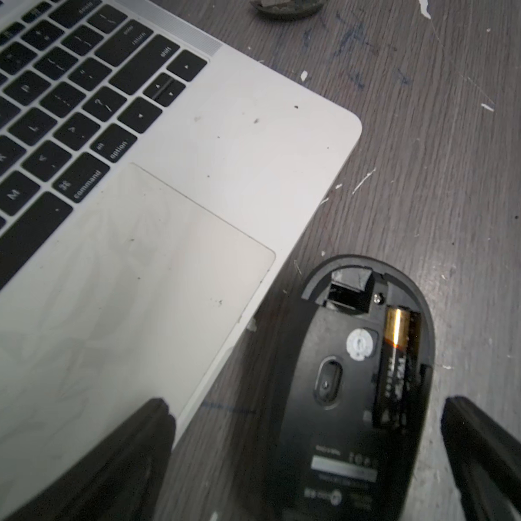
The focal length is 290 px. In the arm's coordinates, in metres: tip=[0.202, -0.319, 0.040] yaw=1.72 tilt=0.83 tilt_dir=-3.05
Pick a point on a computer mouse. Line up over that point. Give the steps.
Computer mouse: at (351, 383)
Where the gripper would land: (302, 415)
Offset right in the image ≈ 0.017 m
Offset up in the image ≈ 0.010 m
Image right, in the arm's axes = (cos(yaw), sin(yaw)) = (cos(1.72), sin(1.72)) = (-0.149, 0.989)
Image up, in the arm's axes = (-sin(yaw), cos(yaw)) = (-0.989, -0.149)
Move = offset right × image right + offset up × image up = 0.017 × (-0.149, 0.989) + 0.010 × (-0.989, -0.149) = (-0.012, 0.015) m
Goal = tip + move = (0.202, -0.319) + (-0.012, 0.015) = (0.190, -0.304) m
Length of the move = √((-0.012)² + 0.015²) = 0.019 m
Lined up to begin with (within 0.02 m)? 0.019 < 0.02, so yes
